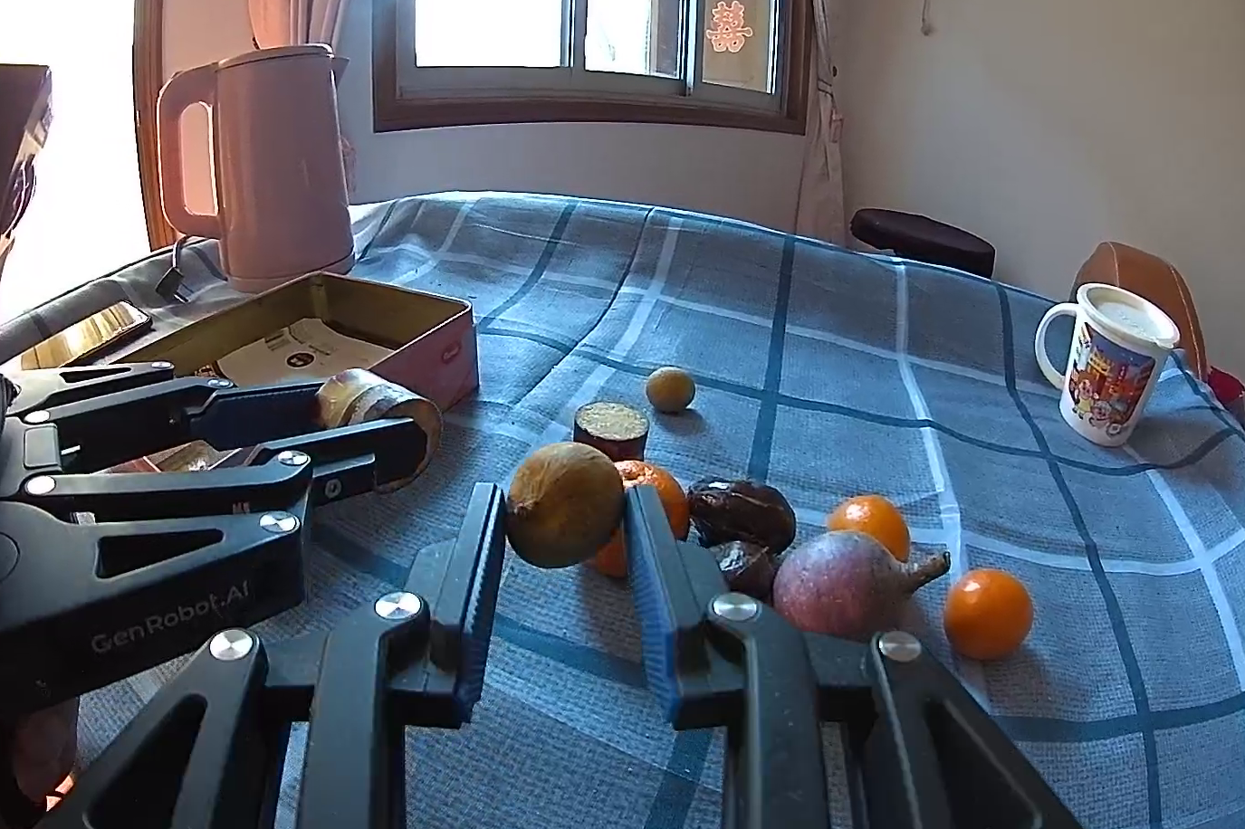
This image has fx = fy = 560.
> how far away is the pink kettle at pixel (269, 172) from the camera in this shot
Around 0.44 metres.
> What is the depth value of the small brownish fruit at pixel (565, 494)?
Around 0.11 metres.
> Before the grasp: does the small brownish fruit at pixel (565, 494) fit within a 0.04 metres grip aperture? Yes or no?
Yes.
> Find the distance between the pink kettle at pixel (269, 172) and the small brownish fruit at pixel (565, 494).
Around 0.46 metres.
